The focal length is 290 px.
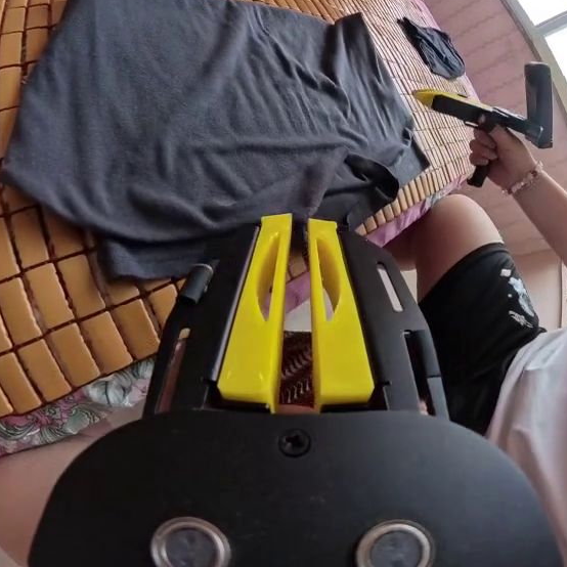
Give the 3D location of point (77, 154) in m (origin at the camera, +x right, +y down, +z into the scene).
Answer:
(-0.159, -0.087, 0.170)

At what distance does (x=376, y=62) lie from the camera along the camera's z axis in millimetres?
391

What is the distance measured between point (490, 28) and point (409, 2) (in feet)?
2.97

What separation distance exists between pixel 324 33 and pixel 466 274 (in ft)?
1.57

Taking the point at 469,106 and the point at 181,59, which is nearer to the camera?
the point at 181,59

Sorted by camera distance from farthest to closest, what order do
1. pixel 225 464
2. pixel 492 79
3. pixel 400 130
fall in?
pixel 492 79 → pixel 400 130 → pixel 225 464

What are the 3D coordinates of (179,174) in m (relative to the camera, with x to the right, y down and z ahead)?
(-0.090, -0.089, 0.223)

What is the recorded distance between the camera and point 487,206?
1.64m

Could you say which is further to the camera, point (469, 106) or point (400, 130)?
point (400, 130)

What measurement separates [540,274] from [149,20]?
2.08 metres

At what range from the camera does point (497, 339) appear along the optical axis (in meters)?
0.37

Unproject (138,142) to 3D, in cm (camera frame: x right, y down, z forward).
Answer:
(-12.3, -11.0, 20.2)

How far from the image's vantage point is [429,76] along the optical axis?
23.48 inches

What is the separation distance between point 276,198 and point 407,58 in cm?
63.3

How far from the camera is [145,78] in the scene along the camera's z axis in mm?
200

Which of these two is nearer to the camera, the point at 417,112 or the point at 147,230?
the point at 147,230

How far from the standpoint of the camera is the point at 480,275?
42.0 centimetres

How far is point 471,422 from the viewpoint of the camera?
0.32 meters

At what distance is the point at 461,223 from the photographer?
1.595 ft

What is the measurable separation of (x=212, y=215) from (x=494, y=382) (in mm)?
415

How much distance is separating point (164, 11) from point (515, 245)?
2272 mm

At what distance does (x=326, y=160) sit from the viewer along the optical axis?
0.32 metres

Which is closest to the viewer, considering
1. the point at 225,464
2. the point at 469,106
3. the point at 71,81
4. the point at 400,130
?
the point at 225,464
